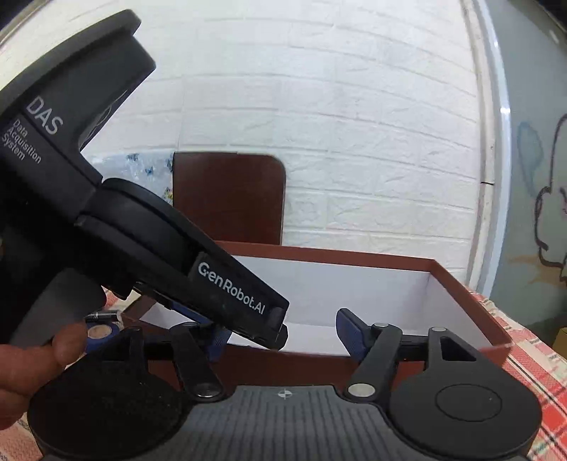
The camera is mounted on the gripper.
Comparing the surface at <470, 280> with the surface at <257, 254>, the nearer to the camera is the surface at <257, 254>.
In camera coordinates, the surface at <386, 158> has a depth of 47.3 cm.
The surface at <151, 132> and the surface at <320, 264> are 41.0 cm apart.
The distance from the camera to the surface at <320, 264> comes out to 30.2 cm.
